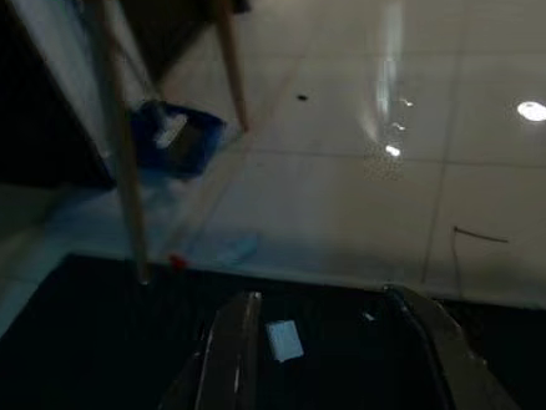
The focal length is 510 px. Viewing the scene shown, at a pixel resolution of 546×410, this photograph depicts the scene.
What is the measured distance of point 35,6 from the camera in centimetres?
122.0

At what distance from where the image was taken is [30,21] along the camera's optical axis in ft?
3.962

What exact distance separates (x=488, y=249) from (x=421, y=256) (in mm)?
134

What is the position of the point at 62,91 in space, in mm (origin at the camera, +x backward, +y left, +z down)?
(-1301, 526, -283)

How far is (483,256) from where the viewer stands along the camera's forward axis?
40.69 inches

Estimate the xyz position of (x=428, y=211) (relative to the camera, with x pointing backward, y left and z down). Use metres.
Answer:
(-1.155, -0.354, 0.014)

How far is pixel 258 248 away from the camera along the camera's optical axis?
118.6 centimetres

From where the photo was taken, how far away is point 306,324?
999 mm

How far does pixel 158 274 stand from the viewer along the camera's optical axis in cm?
119.3

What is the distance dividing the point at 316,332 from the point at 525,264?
439mm

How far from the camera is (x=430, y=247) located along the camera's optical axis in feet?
3.539

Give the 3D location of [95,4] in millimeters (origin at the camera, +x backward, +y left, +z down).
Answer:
(-814, 276, -311)

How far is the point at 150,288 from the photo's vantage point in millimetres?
1169

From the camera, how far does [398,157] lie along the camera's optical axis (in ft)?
4.308
